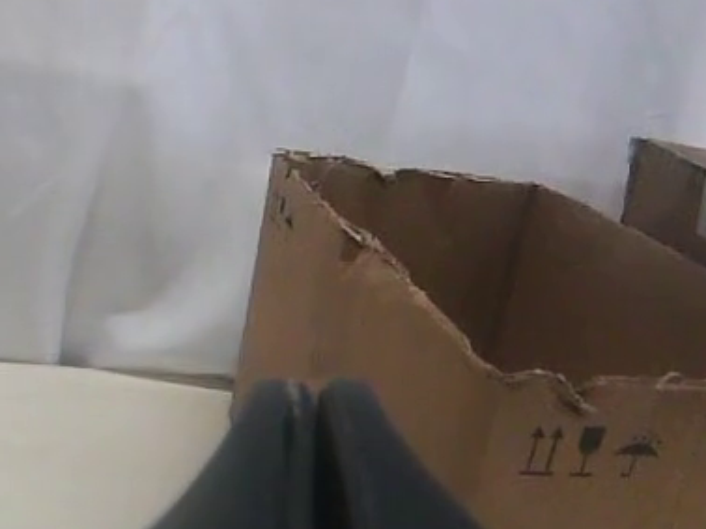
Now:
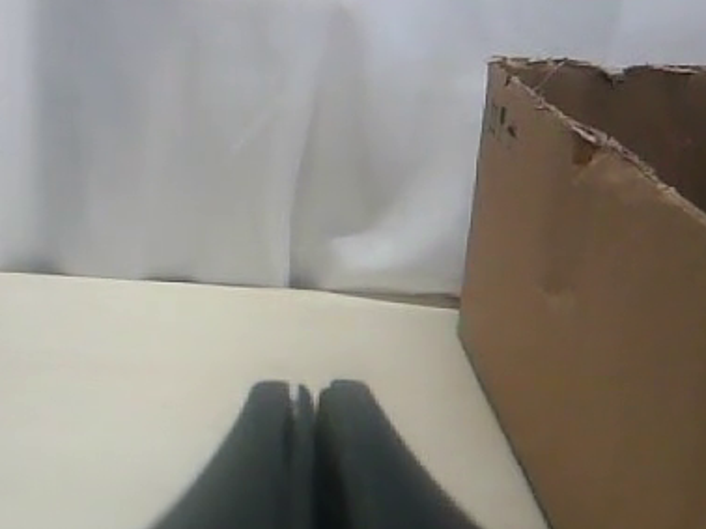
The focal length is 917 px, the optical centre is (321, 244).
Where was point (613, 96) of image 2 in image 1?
[384, 195]
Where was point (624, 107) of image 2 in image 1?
[394, 206]
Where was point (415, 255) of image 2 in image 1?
[193, 335]
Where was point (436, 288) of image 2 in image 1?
[211, 370]
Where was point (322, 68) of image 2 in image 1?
[108, 143]
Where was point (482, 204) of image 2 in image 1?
[259, 290]
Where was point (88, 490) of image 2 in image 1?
out of view
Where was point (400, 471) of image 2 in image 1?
on the gripper
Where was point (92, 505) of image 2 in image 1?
out of view
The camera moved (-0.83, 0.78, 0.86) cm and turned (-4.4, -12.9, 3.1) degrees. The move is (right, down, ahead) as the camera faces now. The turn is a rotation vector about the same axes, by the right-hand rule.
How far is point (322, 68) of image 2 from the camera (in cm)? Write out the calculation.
Match in image 1: (108, 143)
Lens distortion: small
Without the rotation = (108, 143) rotated by (4.4, 12.9, -3.1) degrees = (310, 80)
Disparity in x = 310 - 322 = -12 px
Pixels from centre = 310 - 321 = -11 px
Depth = (focal length · move right - pixels from centre · move ahead) / disparity = (917 · (-0.83) - (-11) · 0.86) / (-12) = (-761.11 - (-9.46)) / (-12) = -751.65 / (-12) = 62.6 cm
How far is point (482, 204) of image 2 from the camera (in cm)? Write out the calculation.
Match in image 1: (259, 290)
Lens distortion: small
Without the rotation = (259, 290) rotated by (4.4, 12.9, -3.1) degrees = (467, 217)
Disparity in x = 467 - 482 = -15 px
Pixels from centre = 467 - 321 = 146 px
Depth = (focal length · move right - pixels from centre · move ahead) / disparity = (917 · (-0.83) - 146 · 0.86) / (-15) = (-761.11 - 125.56) / (-15) = -886.67 / (-15) = 59.1 cm
